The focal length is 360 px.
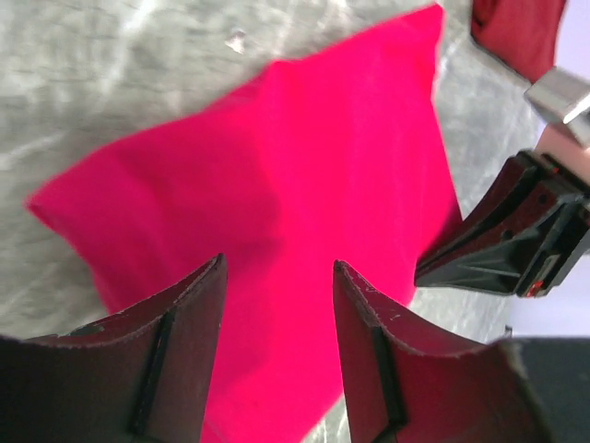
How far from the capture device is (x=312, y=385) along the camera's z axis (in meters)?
0.228

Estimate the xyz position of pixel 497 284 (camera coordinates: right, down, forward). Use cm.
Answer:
(16.6, 4.9, 29.2)

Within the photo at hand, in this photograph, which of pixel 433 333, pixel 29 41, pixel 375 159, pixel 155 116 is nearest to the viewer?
pixel 433 333

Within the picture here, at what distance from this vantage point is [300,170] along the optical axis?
0.197 m

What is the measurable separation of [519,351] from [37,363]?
0.054 metres

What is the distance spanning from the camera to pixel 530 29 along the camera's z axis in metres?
0.401

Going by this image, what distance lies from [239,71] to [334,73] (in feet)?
0.178

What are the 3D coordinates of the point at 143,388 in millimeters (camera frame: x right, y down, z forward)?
(-29, 32, 70)

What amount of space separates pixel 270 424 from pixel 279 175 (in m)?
0.145

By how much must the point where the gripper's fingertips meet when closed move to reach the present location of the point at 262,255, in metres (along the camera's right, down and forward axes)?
(-0.010, -0.001, 0.040)

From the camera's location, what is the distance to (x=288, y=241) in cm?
19.8

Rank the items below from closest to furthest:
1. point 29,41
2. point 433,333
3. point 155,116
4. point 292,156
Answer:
point 433,333
point 29,41
point 155,116
point 292,156

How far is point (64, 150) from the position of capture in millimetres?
141

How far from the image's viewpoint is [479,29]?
1.150ft

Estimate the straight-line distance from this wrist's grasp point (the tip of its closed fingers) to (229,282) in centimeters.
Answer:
4.1

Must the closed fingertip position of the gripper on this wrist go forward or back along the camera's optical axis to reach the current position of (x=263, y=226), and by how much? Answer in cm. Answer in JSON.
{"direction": "forward", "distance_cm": 3.6}

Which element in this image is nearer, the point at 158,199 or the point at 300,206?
the point at 158,199

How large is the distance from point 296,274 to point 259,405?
0.253 feet

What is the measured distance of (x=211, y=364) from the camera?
124mm

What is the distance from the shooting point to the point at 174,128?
15.2 cm

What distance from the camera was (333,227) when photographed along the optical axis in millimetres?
222

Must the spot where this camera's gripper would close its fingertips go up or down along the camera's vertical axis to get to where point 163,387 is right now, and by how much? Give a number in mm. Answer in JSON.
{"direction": "down", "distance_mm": 19}

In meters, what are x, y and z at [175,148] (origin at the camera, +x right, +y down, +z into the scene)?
(-0.050, -0.032, 0.152)

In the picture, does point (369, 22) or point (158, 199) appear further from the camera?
point (369, 22)

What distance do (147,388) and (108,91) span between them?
0.125 meters

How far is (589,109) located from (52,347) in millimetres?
276

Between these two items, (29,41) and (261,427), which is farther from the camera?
(261,427)
